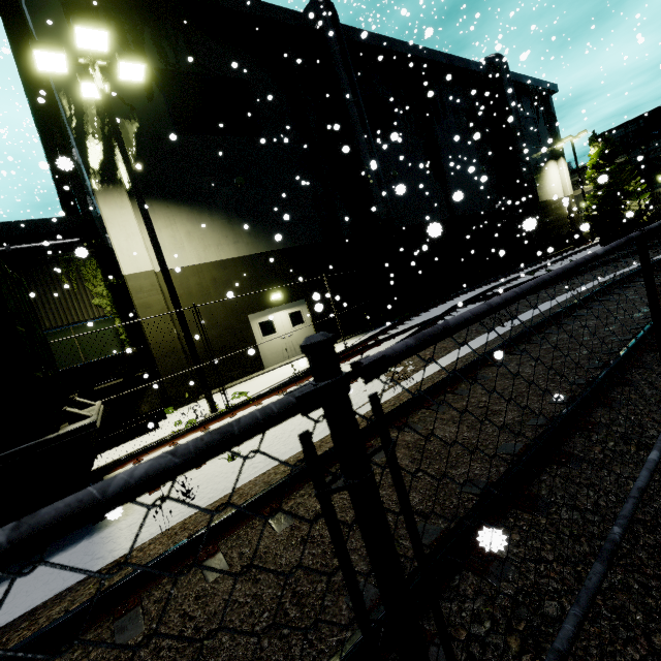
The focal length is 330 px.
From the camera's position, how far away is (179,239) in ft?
42.6

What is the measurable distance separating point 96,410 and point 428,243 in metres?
20.1

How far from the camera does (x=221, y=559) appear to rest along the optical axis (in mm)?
3178

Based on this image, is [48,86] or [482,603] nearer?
[482,603]

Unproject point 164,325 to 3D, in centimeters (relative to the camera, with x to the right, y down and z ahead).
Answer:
(-602, -17, 1200)

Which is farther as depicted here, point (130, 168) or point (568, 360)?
point (130, 168)

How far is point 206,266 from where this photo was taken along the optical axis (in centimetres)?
1347

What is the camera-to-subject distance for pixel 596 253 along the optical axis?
53.4 inches

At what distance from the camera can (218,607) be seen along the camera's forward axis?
2.67 m

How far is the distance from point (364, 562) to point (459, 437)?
2.03 meters

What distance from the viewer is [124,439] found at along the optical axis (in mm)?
9492

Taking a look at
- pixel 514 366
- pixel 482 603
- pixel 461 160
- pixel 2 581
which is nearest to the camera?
pixel 482 603

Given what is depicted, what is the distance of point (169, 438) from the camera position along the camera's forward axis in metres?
7.29

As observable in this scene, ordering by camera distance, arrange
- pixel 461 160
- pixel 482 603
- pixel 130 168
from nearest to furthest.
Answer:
pixel 482 603, pixel 130 168, pixel 461 160

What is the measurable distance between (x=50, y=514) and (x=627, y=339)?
7.33 metres

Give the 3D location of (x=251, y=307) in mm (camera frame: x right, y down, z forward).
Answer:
(-3440, -1012, 14391)

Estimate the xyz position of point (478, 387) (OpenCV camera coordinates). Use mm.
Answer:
(2430, 940, 5418)

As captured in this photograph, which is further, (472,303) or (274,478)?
(472,303)

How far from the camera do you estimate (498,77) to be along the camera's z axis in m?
25.4

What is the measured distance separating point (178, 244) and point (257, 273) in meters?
3.34

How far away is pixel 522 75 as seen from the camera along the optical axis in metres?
28.5

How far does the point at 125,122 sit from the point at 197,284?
640 centimetres

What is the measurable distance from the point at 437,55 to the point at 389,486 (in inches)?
1096
